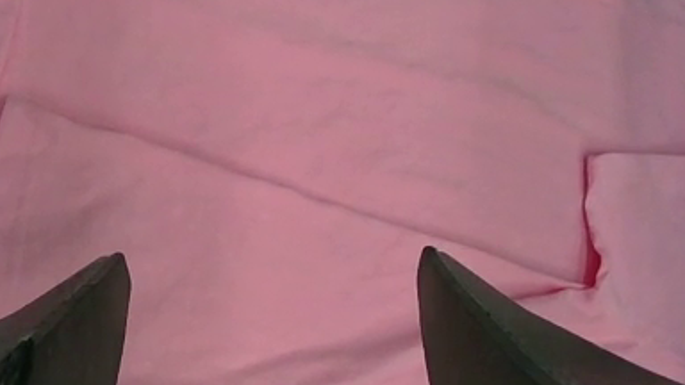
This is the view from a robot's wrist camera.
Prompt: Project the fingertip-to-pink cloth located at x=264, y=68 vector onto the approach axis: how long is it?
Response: 8.3 inches

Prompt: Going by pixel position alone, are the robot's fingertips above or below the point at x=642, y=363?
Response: above

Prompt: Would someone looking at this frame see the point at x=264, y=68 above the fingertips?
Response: yes

